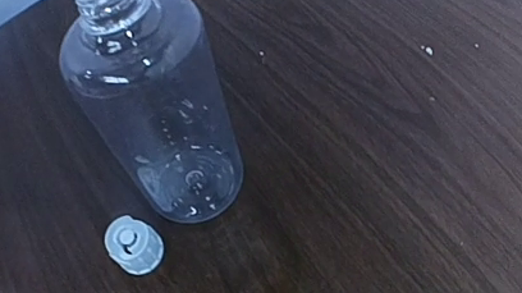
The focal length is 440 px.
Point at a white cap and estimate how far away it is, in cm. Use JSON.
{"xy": [134, 247], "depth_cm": 25.2}
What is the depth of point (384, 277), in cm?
25.7
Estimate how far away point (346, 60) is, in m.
0.34
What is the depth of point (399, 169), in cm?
29.1
